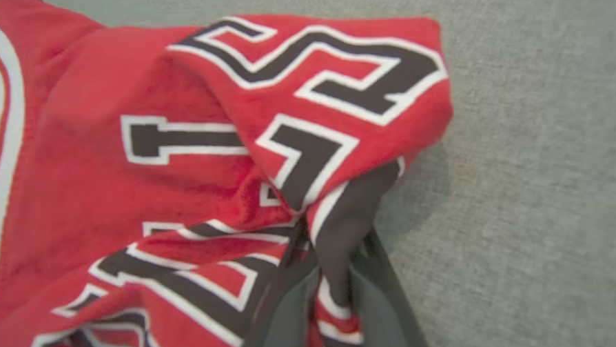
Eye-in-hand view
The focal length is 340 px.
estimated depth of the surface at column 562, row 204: 9.2 cm
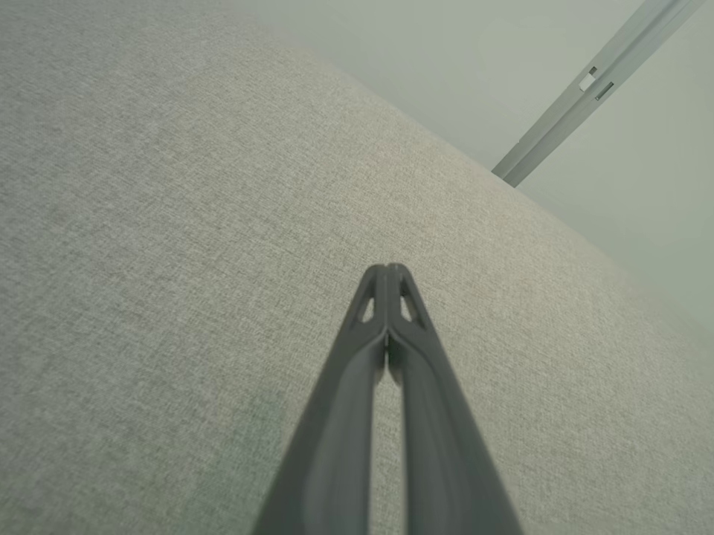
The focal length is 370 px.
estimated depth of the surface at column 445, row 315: 21.3 cm
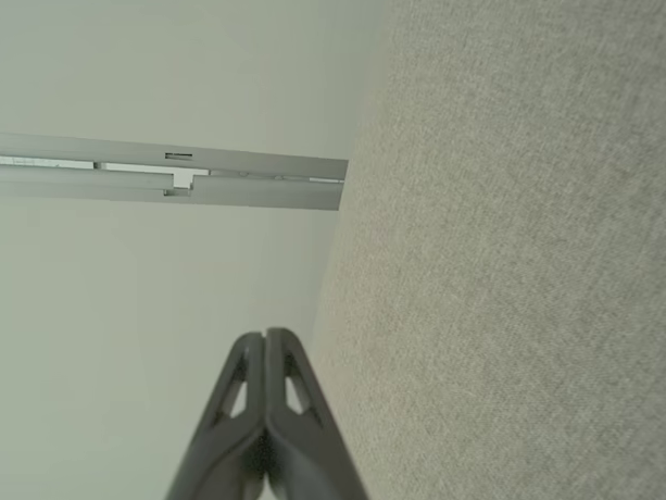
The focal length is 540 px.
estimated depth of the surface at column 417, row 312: 28.7 cm
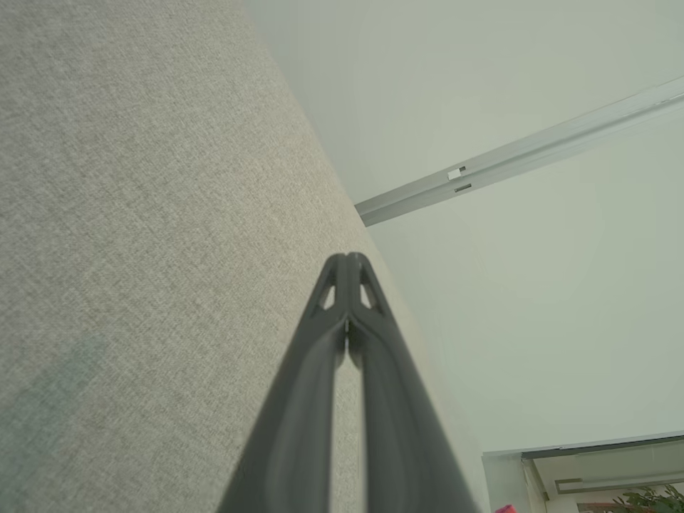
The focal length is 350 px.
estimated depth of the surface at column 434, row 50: 58.9 cm
